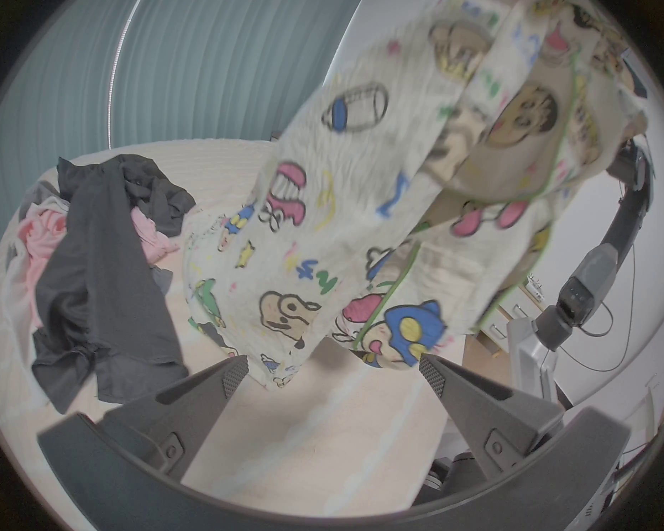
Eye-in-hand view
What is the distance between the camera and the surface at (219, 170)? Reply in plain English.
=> Roughly 508 mm from the viewpoint.
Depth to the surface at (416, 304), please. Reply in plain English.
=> Somewhere near 94 mm.
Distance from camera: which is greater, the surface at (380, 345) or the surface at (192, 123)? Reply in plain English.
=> The surface at (192, 123) is further.
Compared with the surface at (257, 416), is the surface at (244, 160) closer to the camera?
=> no
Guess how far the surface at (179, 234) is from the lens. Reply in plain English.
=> The surface at (179, 234) sits about 270 mm away.
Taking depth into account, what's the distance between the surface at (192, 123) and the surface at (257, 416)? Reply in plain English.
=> Just about 1573 mm.
